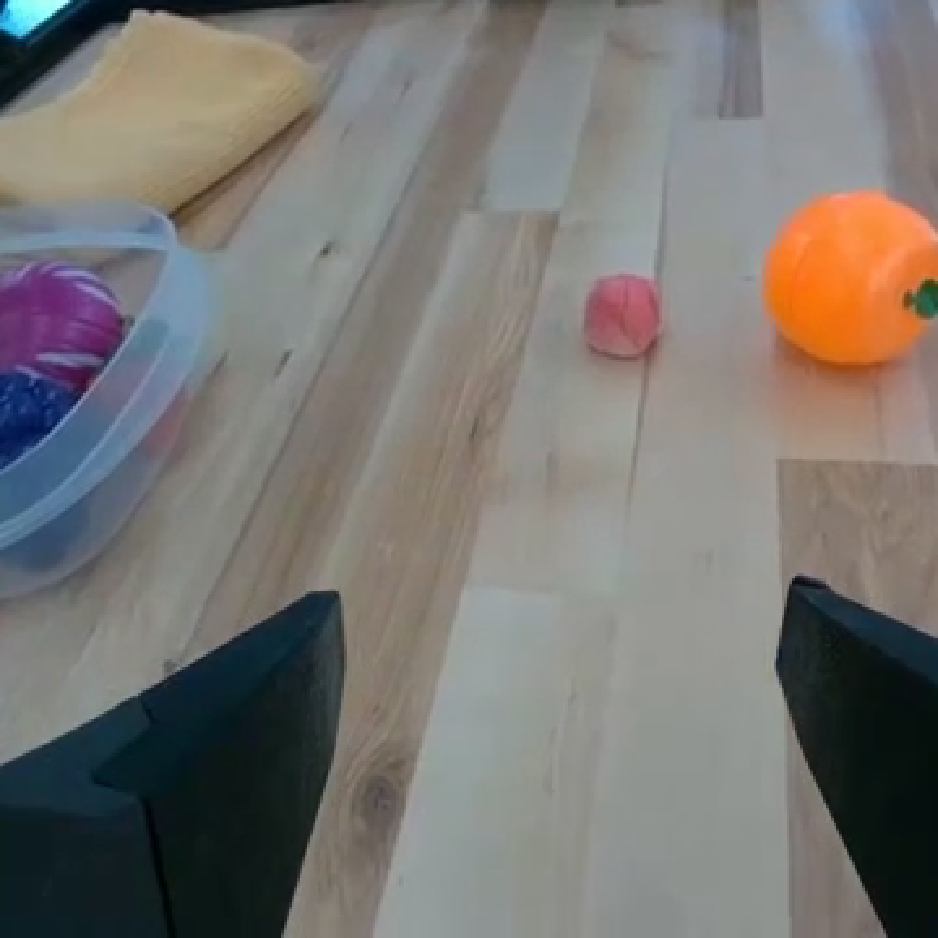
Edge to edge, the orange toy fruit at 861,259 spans 53 millimetres.
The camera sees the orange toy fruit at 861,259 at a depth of 259 millimetres.
